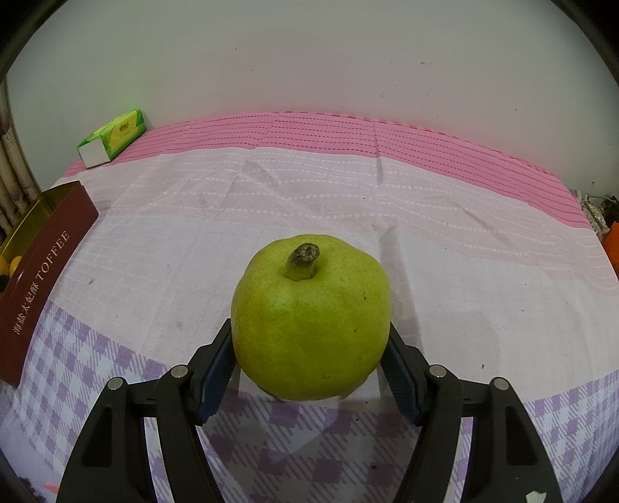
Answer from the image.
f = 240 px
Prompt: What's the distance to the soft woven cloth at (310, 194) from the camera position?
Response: Approximately 19.1 cm

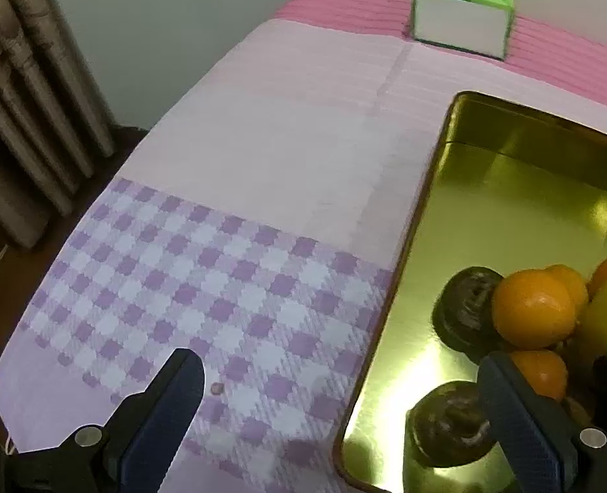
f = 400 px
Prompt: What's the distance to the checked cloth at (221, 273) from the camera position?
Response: Approximately 22.8 cm

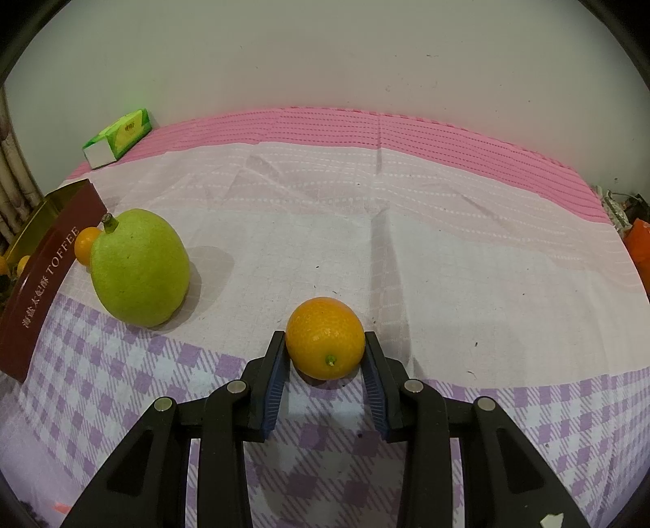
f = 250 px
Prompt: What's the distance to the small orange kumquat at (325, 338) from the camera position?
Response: Approximately 9.6 cm

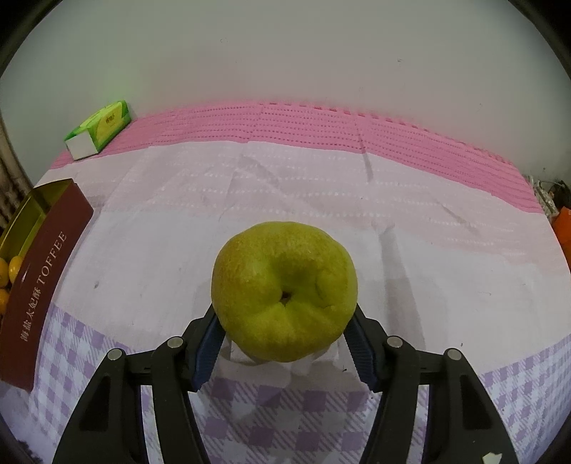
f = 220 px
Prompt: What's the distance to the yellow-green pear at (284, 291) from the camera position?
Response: Approximately 8.2 cm

